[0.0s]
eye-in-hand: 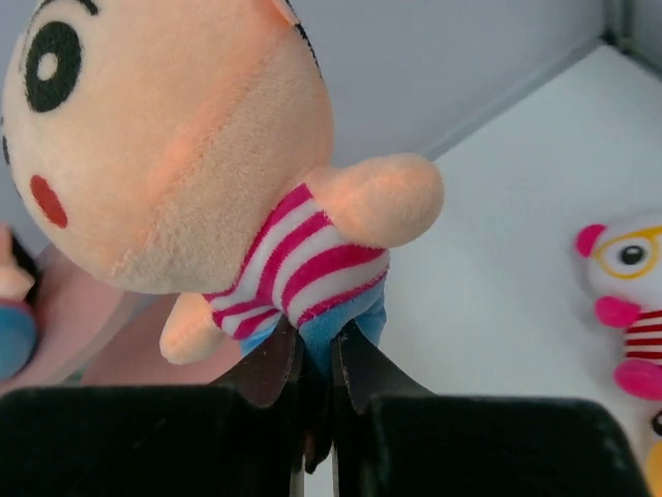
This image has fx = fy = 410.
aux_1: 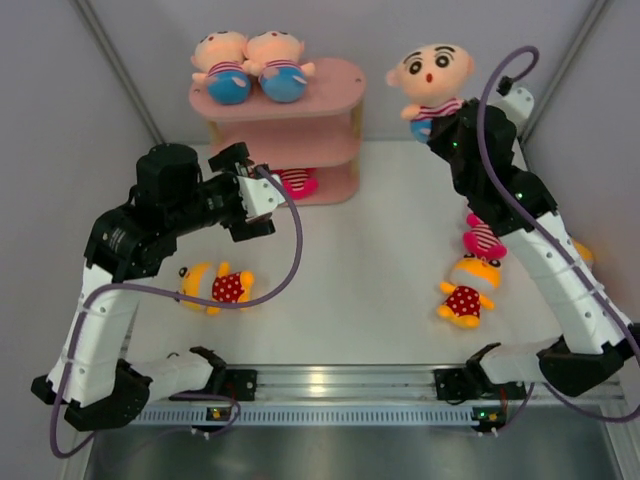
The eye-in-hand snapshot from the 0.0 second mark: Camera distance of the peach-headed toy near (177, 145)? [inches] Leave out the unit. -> 3.8
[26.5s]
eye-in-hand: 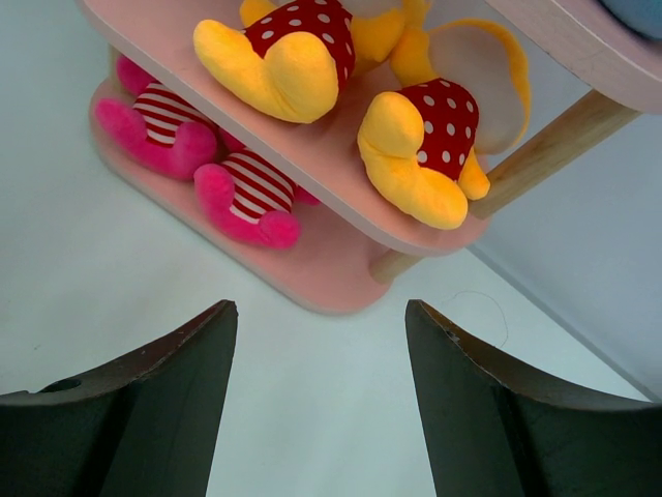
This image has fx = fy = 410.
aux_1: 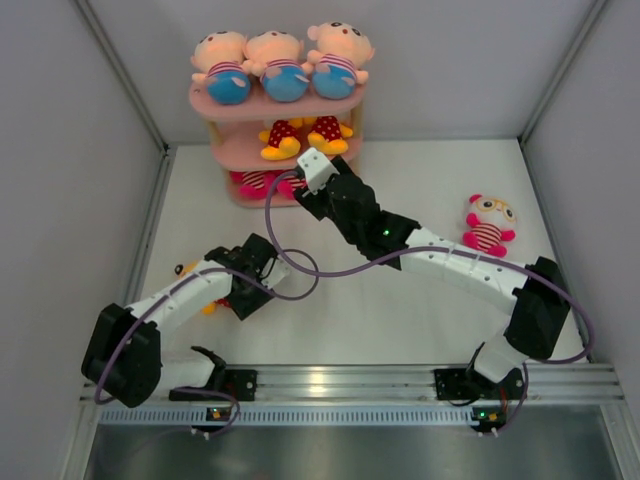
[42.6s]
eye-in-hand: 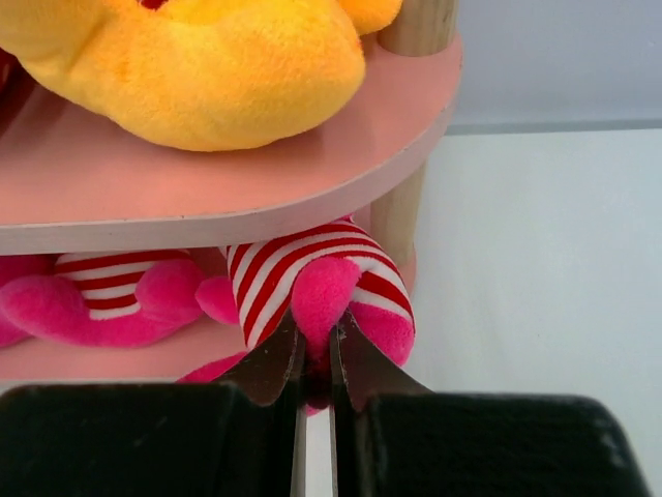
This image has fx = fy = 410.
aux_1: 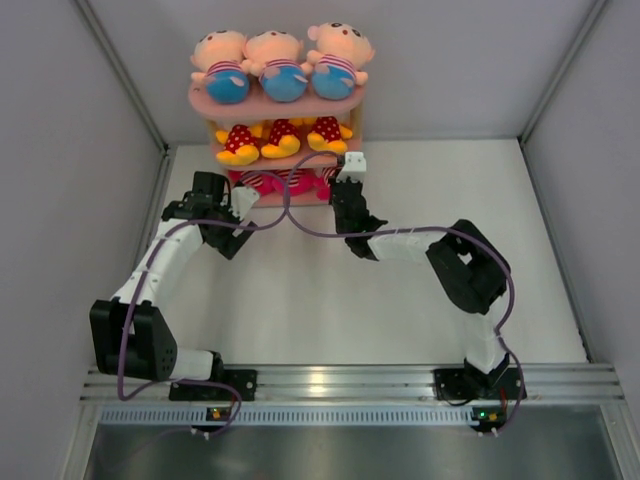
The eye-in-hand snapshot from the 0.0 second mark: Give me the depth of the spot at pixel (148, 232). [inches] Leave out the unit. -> 3.9
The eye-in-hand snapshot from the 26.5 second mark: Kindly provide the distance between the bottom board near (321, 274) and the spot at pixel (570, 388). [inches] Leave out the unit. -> 14.9
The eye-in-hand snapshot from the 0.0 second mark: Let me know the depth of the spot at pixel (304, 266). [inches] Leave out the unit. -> 4.1
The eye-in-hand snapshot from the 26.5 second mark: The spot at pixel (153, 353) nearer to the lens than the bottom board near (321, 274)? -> Yes.
